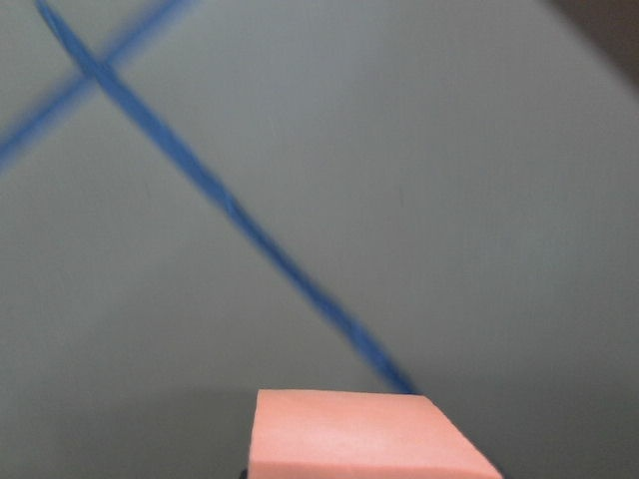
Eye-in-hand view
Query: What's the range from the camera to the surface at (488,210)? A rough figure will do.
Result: It's roughly 8in from the lens.
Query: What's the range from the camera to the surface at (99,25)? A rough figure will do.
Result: It's roughly 8in from the lens.
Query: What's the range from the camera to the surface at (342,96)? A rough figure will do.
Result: It's roughly 8in from the lens.
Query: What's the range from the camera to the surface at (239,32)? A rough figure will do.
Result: It's roughly 8in from the lens.
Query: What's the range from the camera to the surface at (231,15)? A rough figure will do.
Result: It's roughly 8in from the lens.
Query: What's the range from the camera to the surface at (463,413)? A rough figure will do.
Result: It's roughly 8in from the lens.
